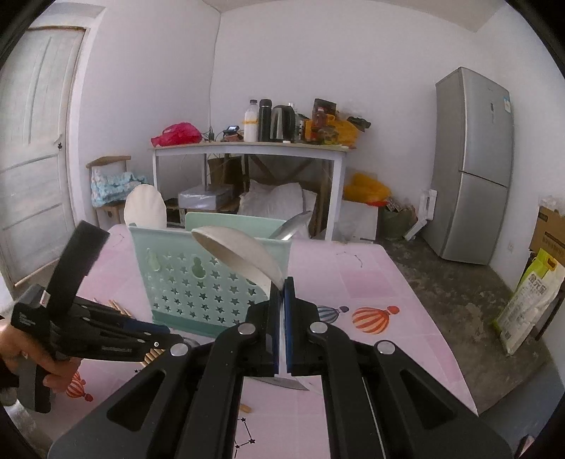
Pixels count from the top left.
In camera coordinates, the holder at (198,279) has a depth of 21.3 centimeters.
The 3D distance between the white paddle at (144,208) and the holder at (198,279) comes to 11.7 centimeters.
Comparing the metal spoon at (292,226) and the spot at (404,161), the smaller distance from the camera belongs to the metal spoon at (292,226).
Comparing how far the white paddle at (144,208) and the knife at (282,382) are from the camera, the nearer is the knife.
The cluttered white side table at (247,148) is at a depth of 93.9 centimeters.
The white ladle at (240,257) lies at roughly 11.2 centimeters from the camera.
